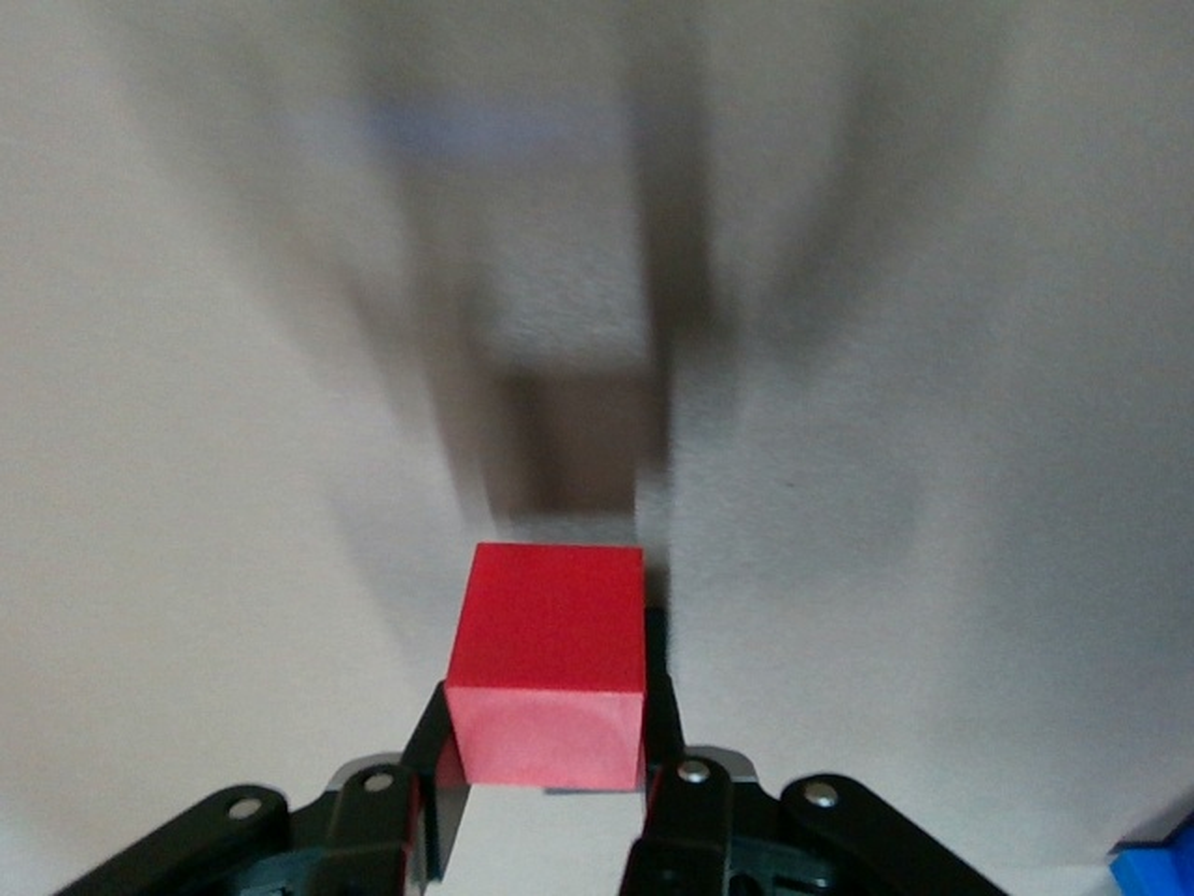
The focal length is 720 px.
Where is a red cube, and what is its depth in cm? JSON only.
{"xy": [551, 661], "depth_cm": 13.0}
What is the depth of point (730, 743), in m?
0.24
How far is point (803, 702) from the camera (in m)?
0.23
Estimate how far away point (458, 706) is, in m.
0.13
